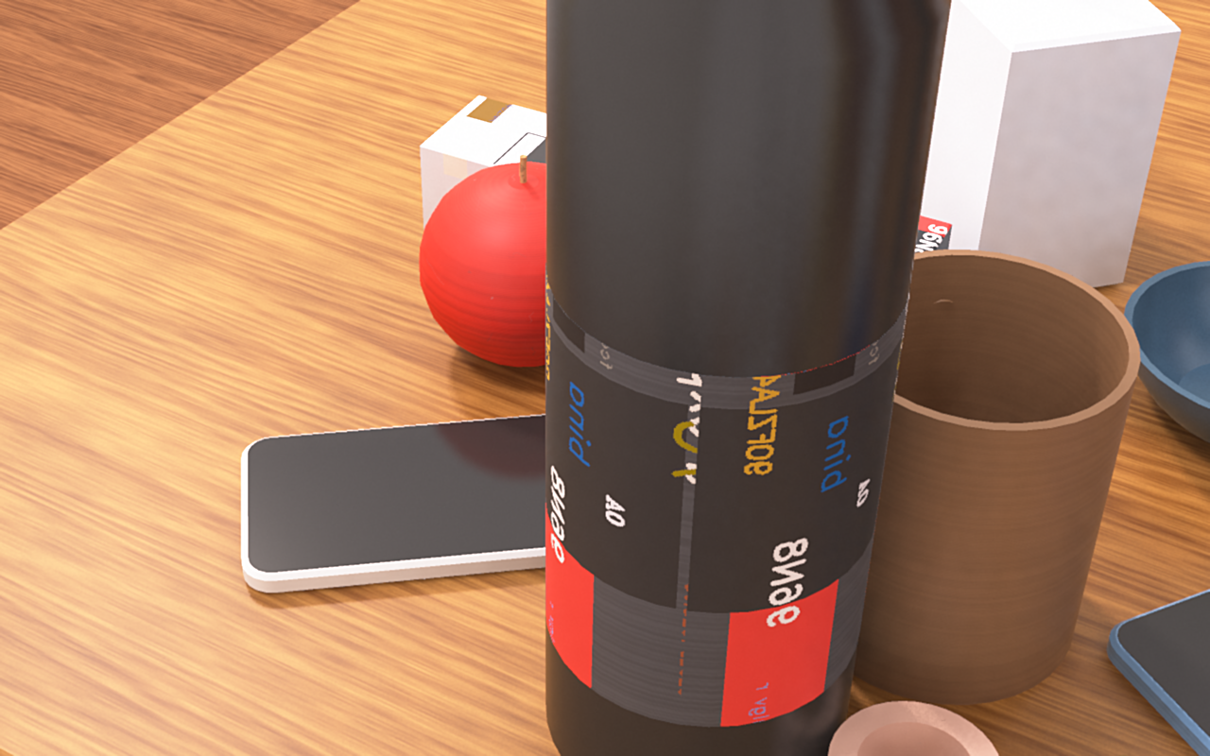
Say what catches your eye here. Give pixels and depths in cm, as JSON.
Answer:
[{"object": "phone", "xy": [393, 504], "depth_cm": 59.8}]

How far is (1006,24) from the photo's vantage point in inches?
25.59

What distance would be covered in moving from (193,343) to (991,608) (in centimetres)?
31.4

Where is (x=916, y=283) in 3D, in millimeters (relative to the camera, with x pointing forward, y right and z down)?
(550, 93, -28)

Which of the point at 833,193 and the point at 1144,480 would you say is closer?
the point at 833,193

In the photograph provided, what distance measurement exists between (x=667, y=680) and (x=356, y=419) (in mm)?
209

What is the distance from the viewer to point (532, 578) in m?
0.58

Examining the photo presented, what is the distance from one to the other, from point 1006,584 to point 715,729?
0.10 meters

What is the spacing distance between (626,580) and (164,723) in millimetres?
159

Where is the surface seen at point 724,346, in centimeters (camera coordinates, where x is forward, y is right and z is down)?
(40.8, 2.6, -0.7)

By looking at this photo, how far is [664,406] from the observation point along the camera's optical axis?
16.60 inches

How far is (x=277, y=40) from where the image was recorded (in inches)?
99.06

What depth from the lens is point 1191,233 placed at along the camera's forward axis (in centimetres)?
75.1

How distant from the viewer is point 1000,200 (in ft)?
2.22

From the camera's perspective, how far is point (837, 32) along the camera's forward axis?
36.7cm

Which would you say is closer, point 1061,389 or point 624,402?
point 624,402

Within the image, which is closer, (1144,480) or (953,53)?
(1144,480)

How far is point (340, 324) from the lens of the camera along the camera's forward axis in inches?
27.15
